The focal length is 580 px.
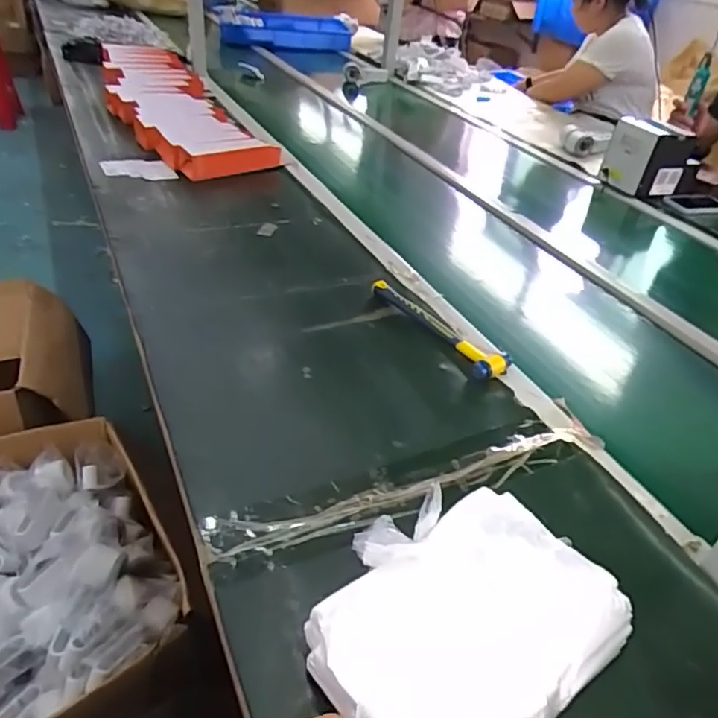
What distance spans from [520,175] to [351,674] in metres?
1.985

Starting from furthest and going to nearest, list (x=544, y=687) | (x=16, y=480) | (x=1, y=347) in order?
1. (x=1, y=347)
2. (x=16, y=480)
3. (x=544, y=687)

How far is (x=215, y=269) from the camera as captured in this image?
36.23 inches

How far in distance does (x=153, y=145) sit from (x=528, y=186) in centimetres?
136.6

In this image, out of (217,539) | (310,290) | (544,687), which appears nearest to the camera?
(544,687)

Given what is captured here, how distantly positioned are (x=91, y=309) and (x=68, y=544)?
1552 mm

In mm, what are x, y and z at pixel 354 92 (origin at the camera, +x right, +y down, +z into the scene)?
(-14, -927, 2012)

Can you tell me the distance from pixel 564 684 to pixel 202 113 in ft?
4.501

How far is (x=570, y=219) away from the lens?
86.45 inches

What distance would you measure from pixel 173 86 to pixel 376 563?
4.806 feet

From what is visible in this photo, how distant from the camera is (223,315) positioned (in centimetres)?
81.4

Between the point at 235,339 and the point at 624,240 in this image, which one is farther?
the point at 624,240

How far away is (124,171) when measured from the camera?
1.157 metres

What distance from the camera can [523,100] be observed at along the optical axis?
2045 millimetres

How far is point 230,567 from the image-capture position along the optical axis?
48.6 cm

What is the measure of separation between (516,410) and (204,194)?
0.767m

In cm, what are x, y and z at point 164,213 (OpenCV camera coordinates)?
(-34.4, -25.7, 102.1)

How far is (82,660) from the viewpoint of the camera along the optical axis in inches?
27.82

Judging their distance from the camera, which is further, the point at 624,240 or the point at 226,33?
the point at 226,33

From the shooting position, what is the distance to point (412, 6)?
7.860 ft

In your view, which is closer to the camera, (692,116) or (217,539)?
(217,539)

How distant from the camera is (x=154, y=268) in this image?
90.6cm

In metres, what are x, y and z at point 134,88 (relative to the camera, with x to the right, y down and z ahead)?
(-0.580, -0.699, 1.493)
